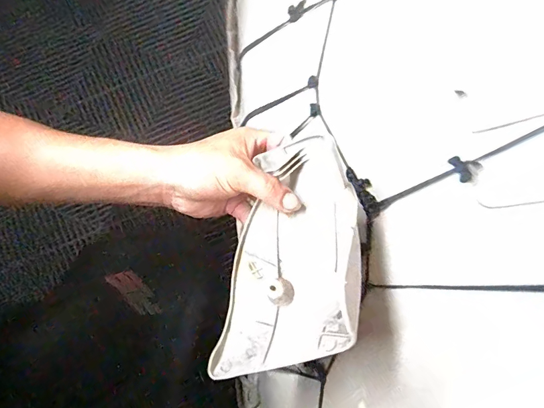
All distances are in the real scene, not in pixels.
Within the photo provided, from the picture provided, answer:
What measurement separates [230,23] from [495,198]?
0.474 meters

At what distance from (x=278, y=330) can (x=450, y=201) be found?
0.197 metres

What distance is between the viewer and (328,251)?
0.324 m

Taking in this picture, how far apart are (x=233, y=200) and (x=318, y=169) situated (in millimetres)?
84

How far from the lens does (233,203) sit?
0.355 metres

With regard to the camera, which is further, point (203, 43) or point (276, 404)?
point (203, 43)

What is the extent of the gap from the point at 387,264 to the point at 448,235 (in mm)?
61

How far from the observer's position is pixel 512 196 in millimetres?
335

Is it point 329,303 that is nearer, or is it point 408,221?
point 329,303

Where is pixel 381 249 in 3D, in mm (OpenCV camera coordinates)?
(108, 45, 394)

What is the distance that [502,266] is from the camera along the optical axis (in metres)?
0.330

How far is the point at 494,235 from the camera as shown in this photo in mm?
339

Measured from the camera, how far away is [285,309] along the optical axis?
315mm

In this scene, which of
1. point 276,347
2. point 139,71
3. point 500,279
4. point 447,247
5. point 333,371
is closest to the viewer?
point 276,347

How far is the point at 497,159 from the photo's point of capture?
0.343 m

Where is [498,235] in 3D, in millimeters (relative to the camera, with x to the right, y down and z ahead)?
(187, 27, 338)

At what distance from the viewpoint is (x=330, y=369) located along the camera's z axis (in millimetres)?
414

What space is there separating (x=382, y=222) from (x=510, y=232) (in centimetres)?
10.6

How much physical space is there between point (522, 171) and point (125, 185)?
330 mm

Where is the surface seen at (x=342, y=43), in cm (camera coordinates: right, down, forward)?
(8.0, -18.5, 44.9)

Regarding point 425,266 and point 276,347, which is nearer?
point 276,347

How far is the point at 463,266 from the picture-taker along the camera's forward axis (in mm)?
349

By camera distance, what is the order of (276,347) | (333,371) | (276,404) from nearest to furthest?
(276,347) → (333,371) → (276,404)
